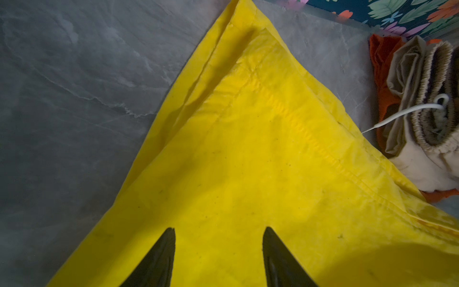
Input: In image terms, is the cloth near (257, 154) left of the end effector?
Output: nope
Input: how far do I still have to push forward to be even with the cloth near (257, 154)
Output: roughly 3.0 in
